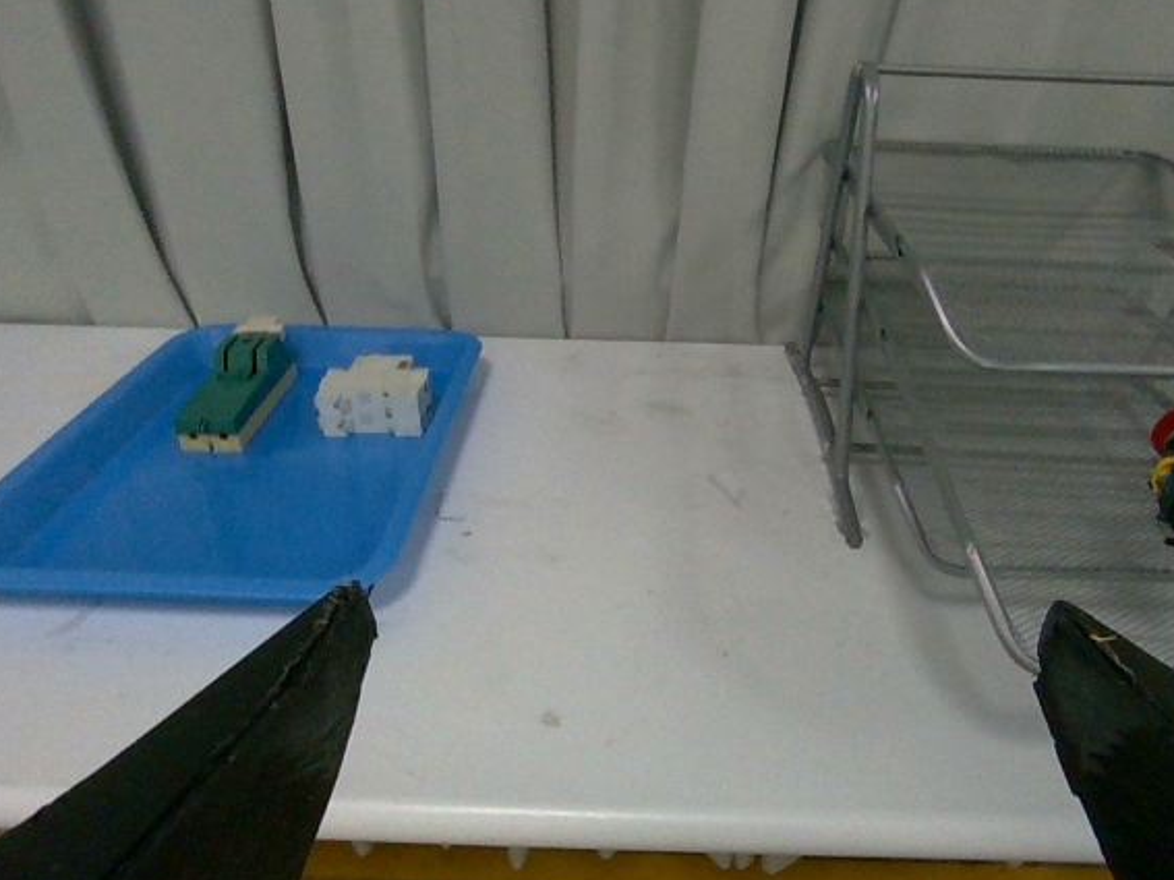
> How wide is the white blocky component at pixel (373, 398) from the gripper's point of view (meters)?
0.081 meters or so.
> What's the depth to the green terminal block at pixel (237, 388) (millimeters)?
Its depth is about 609 millimeters.
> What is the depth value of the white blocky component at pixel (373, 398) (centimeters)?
About 58.8 centimeters from the camera.
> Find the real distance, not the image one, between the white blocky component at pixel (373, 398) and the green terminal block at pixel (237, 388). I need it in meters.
I'd say 0.110 meters.
